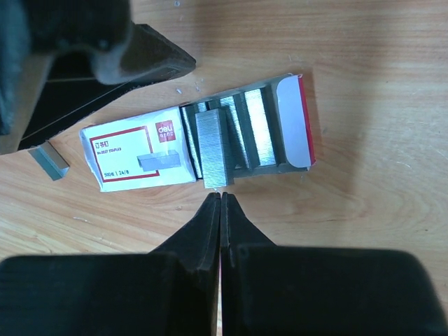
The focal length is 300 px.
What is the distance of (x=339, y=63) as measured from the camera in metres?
0.121

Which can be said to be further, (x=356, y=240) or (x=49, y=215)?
(x=49, y=215)

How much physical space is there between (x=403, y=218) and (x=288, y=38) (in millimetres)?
91

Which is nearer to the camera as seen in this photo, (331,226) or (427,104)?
(427,104)

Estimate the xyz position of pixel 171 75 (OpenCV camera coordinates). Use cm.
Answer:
(-2.2, -3.9, 12.5)

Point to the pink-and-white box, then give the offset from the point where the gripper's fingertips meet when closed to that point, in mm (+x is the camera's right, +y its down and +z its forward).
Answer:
[135,148], offset (-38, -28, 8)

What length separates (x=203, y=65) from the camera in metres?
0.144

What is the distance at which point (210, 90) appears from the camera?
0.478 feet

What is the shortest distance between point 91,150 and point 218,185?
82mm

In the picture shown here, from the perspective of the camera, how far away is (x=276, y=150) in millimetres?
133

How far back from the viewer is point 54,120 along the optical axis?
0.103 m

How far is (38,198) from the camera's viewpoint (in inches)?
8.74

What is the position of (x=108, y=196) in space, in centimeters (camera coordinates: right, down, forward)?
(-7.4, 1.8, 19.2)

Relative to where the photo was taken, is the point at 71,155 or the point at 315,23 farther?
the point at 71,155

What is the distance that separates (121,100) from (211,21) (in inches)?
2.64

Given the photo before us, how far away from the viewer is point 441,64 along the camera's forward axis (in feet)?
0.356

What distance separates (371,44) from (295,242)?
94 millimetres

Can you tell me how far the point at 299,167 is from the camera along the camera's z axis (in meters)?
0.129
